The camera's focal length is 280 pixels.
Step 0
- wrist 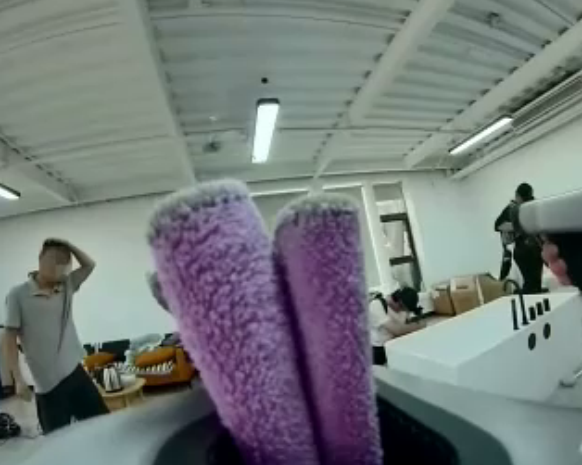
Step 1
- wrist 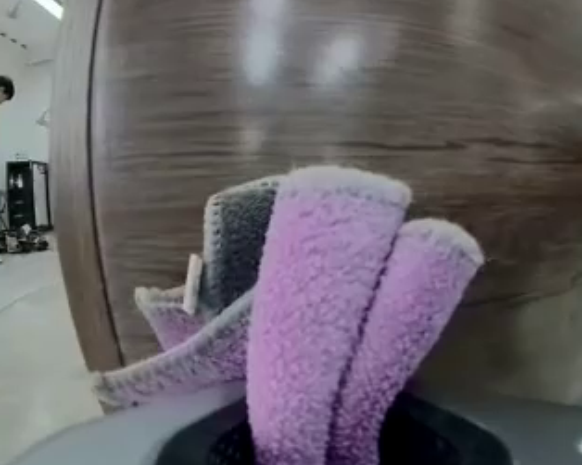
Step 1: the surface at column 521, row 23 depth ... 0.11m
